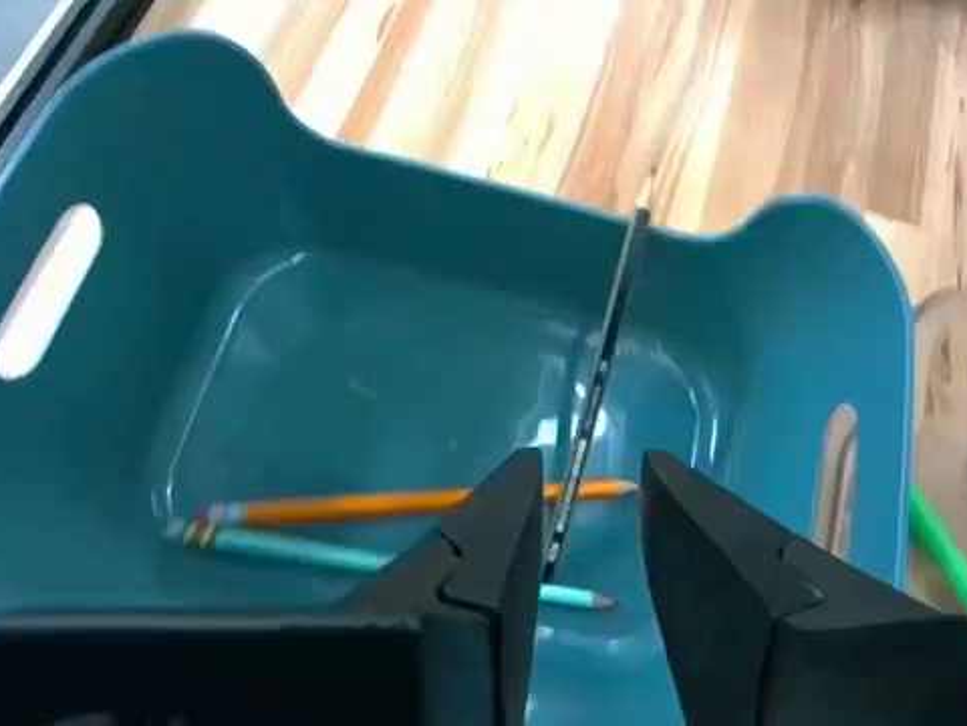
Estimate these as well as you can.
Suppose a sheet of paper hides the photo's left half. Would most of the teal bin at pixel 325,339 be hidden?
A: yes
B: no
A
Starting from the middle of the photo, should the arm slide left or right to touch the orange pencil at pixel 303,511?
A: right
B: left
B
